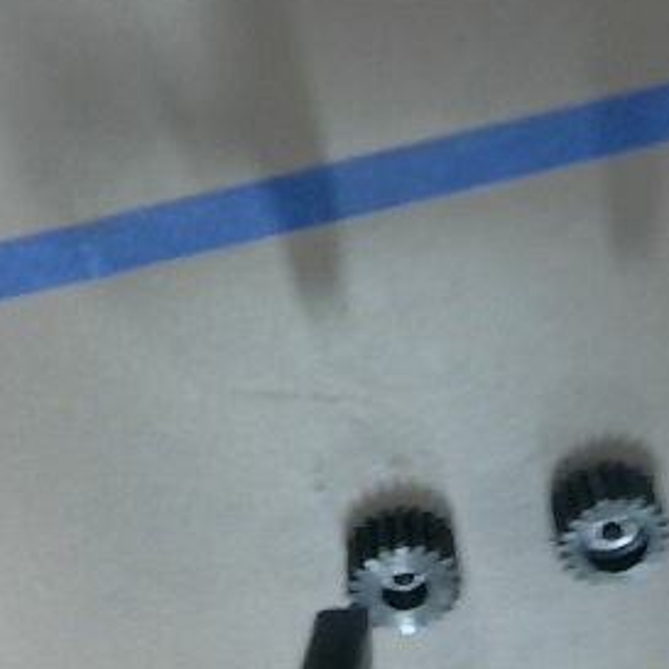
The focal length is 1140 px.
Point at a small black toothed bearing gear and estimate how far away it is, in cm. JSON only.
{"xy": [611, 525], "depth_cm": 21.6}
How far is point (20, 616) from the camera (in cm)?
21.5
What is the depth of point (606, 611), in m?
0.23
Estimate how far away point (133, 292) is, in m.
0.19
